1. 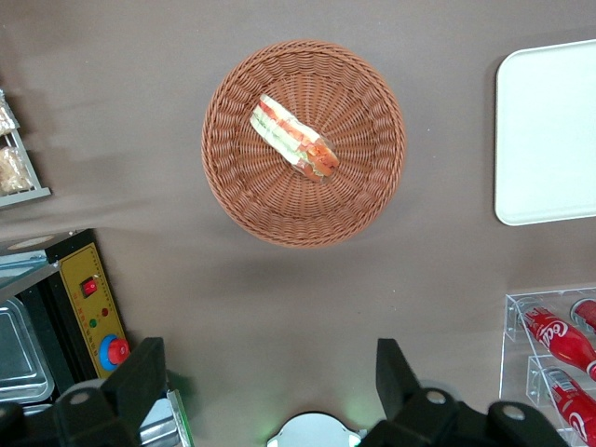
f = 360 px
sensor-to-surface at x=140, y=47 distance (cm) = 53.9
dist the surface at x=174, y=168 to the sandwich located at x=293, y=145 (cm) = 24.1
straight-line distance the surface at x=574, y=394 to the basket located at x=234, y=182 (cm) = 59.9
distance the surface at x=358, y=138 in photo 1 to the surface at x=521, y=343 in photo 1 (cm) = 48.1
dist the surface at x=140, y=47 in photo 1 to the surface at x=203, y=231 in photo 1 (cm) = 29.8
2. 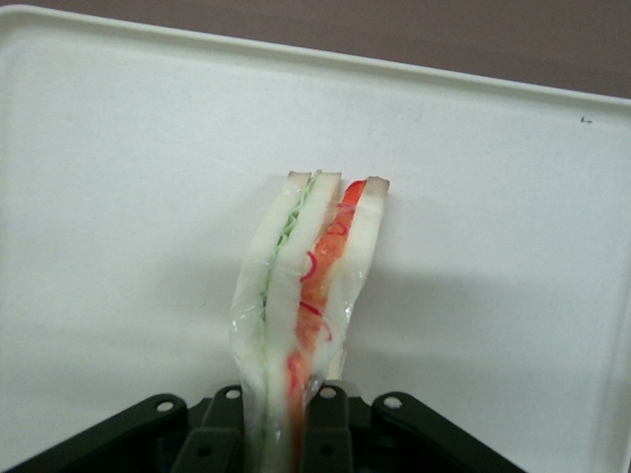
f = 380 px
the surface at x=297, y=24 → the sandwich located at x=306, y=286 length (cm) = 14.4
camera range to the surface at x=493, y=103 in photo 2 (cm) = 20.6
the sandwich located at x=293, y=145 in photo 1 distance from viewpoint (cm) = 44.8
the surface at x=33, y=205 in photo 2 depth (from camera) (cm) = 20.2
